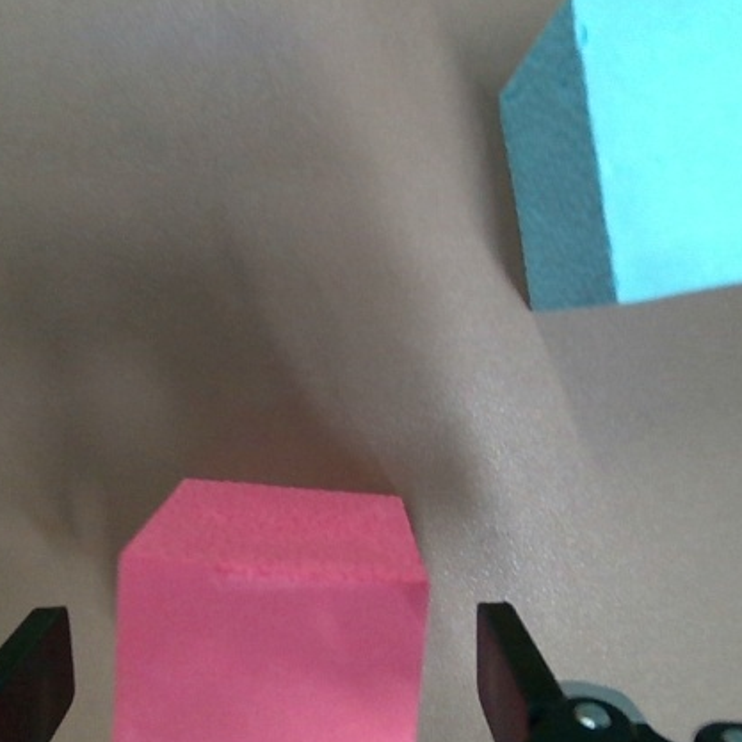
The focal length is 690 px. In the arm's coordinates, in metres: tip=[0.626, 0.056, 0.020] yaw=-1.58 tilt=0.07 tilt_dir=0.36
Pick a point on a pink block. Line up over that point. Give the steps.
Pink block: pixel (274, 600)
Where the gripper would land: (275, 612)
Offset right in the picture ≈ 0.003 m
Offset up in the picture ≈ 0.016 m
Picture right, in the arm's axes = (cos(yaw), sin(yaw)) = (cos(-1.58), sin(-1.58)) = (-0.009, -1.000)
Picture up, in the arm's axes = (-sin(yaw), cos(yaw)) = (1.000, -0.009)
Move = offset right · picture right + offset up · picture up = 0.003 · (-0.009, -1.000) + 0.016 · (1.000, -0.009) = (0.016, -0.003) m
Goal = tip + move = (0.626, 0.056) + (0.016, -0.003) = (0.642, 0.053) m
Length of the move = √(0.016² + (-0.003)²) = 0.016 m
Lined up before moving (within 0.02 m)? 0.016 < 0.02, so yes
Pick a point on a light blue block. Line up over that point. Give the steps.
Light blue block: pixel (694, 111)
Where the gripper would land: (275, 612)
Offset right in the picture ≈ 0.081 m
Offset up in the picture ≈ 0.106 m
Picture right, in the arm's axes = (cos(yaw), sin(yaw)) = (cos(-1.58), sin(-1.58)) = (-0.009, -1.000)
Picture up, in the arm's axes = (-sin(yaw), cos(yaw)) = (1.000, -0.009)
Move = offset right · picture right + offset up · picture up = 0.081 · (-0.009, -1.000) + 0.106 · (1.000, -0.009) = (0.105, -0.082) m
Goal = tip + move = (0.626, 0.056) + (0.105, -0.082) = (0.731, -0.026) m
Length of the move = √(0.105² + (-0.082)²) = 0.133 m
Lined up before moving (within 0.02 m)? 0.133 ≥ 0.02, so no
